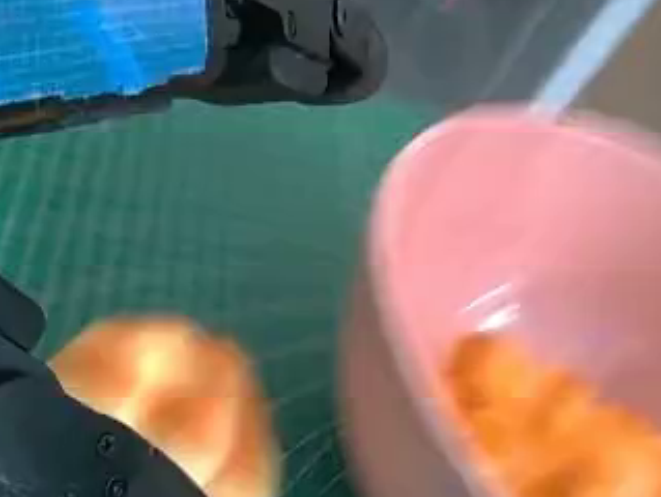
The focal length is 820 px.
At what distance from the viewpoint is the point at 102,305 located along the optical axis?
0.913 feet

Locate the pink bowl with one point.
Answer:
[628, 429]

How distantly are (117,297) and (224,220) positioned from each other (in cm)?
6.5

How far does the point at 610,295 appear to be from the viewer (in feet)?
1.048

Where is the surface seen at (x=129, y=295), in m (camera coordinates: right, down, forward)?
(-0.072, 0.017, 0.286)

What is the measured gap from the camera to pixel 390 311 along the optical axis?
0.653 feet

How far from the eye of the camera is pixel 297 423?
283 mm

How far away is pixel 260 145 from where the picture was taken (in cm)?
37.2

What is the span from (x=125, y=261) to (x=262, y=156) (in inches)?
3.84

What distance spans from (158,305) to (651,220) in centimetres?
18.0

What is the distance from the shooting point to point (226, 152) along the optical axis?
0.359 m

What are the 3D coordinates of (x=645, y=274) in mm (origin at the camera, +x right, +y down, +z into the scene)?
(113, 9, 317)

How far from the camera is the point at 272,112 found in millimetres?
392

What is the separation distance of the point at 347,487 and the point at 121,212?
13.1cm

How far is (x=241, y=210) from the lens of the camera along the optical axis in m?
0.339
